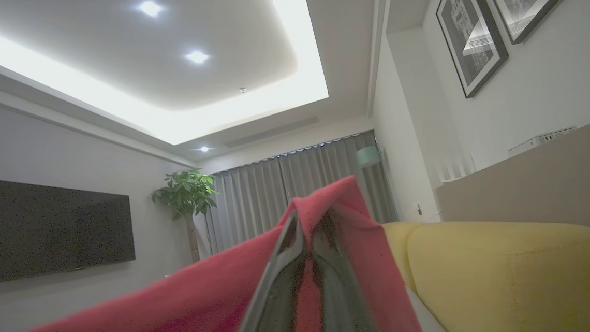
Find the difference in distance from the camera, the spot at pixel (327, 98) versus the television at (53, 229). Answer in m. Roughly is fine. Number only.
1.2
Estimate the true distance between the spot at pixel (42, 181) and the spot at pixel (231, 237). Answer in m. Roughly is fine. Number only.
2.4
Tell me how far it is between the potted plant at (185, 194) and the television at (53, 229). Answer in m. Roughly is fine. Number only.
1.4
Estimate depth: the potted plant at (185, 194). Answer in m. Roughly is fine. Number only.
3.4
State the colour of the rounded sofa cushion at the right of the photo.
The cushion is yellow.
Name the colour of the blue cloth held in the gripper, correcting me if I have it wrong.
Red
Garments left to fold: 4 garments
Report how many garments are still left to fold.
There are 4 garments left to fold.
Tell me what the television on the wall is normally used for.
It is normally used for watching programmes and films.
